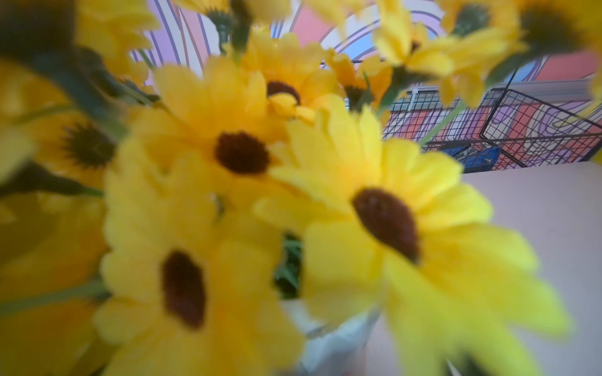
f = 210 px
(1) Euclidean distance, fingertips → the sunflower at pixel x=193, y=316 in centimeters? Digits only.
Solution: 5.0
